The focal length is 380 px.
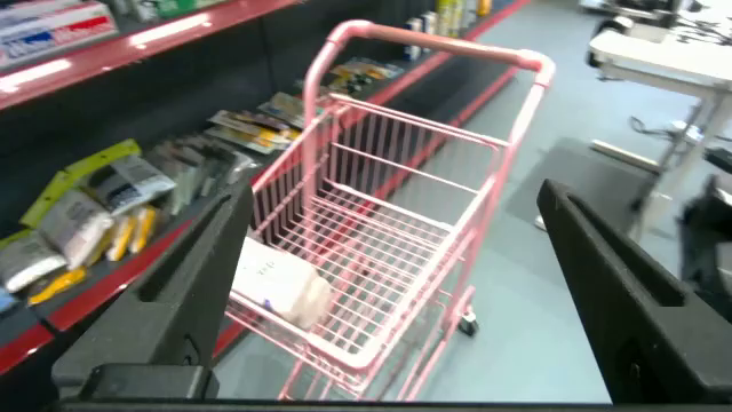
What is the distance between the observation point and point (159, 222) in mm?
855

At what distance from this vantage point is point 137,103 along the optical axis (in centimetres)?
96.5

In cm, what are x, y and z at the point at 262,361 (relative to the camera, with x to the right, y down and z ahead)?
(-30.2, 46.3, 115.5)

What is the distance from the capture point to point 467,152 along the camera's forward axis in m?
1.757

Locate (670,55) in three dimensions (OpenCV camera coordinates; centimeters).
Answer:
(82.0, -41.3, 96.7)

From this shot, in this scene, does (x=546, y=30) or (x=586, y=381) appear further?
(x=546, y=30)

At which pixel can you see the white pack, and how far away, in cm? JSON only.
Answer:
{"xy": [281, 286], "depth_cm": 49.0}

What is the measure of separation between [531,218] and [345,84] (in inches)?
35.29

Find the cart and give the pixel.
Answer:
(429, 46)

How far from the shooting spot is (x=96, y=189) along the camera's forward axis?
841 millimetres

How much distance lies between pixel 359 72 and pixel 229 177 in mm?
663

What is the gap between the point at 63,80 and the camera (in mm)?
575

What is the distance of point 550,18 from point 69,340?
10.901ft

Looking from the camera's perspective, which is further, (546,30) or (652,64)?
(546,30)

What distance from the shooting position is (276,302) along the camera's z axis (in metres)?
0.485

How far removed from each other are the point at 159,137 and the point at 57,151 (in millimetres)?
238

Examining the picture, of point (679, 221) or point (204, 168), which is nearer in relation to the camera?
point (204, 168)

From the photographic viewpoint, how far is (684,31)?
103.6cm

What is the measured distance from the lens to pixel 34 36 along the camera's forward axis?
56.0cm
